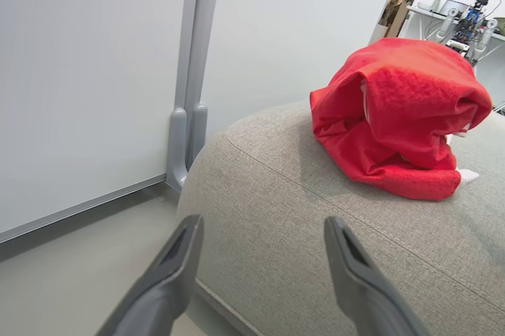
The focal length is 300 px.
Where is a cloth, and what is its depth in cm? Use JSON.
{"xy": [405, 97], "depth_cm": 25.6}
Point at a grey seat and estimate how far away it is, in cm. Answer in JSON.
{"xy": [493, 258], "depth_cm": 28.6}
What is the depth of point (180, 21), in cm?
53.7
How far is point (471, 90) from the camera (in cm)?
26.7
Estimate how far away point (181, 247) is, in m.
0.091
